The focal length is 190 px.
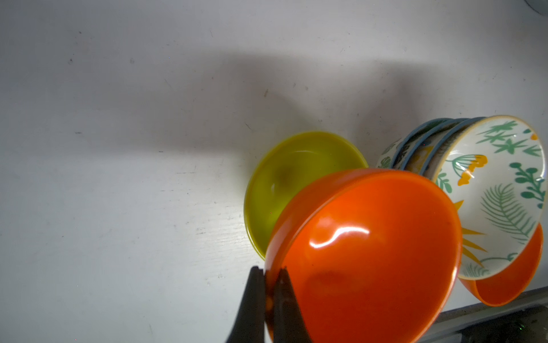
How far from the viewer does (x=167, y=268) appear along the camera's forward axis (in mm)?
189

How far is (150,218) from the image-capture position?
0.179 meters

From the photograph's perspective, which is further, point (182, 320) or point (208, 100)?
point (182, 320)

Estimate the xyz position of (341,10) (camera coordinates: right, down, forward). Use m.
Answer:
(0.070, -0.147, 0.191)

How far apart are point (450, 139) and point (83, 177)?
0.956 ft

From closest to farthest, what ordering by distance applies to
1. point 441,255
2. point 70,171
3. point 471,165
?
point 441,255 < point 70,171 < point 471,165

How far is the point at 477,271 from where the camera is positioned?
0.515 feet

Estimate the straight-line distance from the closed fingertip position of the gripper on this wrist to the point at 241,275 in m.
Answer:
0.131

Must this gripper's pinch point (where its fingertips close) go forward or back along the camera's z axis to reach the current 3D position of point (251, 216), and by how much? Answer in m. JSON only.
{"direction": "forward", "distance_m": 0.053}

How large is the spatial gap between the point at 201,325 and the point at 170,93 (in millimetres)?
222

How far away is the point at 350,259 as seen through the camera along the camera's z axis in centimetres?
14.0

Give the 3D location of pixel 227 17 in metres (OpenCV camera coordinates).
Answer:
(-0.039, -0.124, 0.169)

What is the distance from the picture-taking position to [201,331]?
20.7cm

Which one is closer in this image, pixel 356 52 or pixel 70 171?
pixel 70 171

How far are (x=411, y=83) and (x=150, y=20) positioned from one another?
268 mm

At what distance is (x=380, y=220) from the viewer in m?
0.129

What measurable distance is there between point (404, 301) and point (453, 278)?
31 mm

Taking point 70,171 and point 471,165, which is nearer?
point 70,171

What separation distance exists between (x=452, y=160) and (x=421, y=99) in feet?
0.264

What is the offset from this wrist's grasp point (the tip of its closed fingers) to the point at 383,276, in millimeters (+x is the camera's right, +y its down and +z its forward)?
(76, 19, 36)

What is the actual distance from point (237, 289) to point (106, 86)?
217mm

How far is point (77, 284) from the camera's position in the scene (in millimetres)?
173

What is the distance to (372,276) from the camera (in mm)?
134

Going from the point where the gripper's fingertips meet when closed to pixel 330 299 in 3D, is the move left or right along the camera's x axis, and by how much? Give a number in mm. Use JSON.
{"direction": "right", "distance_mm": 41}

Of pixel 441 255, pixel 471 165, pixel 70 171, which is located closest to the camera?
pixel 441 255

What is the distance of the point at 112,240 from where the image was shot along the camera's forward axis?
174mm

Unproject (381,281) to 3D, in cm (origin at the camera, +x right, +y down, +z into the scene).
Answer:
(7.5, 7.2, 13.1)
